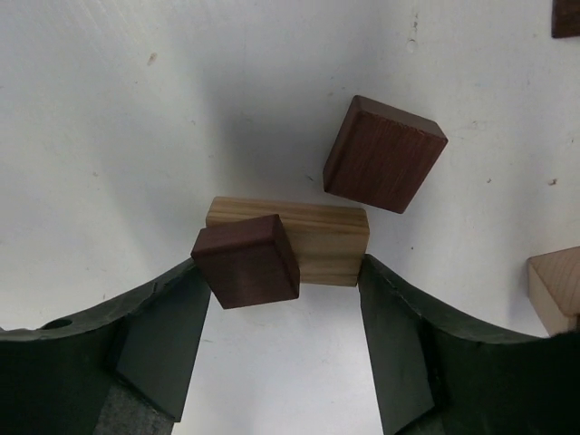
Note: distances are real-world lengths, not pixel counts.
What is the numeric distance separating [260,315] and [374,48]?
0.438 ft

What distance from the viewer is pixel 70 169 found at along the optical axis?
0.430 feet

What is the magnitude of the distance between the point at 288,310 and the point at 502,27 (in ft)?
0.465

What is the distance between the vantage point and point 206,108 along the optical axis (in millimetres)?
115

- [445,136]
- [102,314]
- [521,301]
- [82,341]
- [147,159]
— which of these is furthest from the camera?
[521,301]

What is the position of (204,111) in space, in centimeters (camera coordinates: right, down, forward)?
(-3.0, -3.4, 11.6)

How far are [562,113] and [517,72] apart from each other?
0.022 meters

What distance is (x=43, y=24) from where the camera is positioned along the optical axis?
0.101 meters

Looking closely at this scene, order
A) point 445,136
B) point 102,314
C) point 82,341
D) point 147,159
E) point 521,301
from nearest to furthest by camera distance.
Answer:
point 82,341 < point 102,314 < point 445,136 < point 147,159 < point 521,301

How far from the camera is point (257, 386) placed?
0.745ft

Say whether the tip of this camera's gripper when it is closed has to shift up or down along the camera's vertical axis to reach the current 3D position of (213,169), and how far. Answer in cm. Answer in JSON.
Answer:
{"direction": "up", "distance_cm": 3.5}

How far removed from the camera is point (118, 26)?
10.1 centimetres

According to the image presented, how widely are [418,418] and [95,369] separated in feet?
0.216

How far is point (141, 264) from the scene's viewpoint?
161mm

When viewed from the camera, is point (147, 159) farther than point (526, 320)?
No

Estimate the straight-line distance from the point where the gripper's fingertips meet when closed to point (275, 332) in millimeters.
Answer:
60

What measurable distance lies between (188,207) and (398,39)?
0.094 metres

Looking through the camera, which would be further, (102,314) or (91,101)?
(91,101)

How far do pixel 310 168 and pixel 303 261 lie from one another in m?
0.035

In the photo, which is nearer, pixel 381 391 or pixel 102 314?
pixel 102 314

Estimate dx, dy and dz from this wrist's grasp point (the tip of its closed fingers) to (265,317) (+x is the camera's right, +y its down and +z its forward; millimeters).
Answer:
(-11, 34, 33)

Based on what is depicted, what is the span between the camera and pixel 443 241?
14.6cm

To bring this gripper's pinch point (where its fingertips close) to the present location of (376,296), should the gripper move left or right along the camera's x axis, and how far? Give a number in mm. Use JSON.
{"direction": "right", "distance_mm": 31}

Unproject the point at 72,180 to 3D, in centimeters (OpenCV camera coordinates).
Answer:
(-8.5, -1.3, 13.4)

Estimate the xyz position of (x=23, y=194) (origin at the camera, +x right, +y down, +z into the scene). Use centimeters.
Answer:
(-10.8, -0.8, 13.9)

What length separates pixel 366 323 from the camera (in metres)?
0.132

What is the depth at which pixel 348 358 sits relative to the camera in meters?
0.203
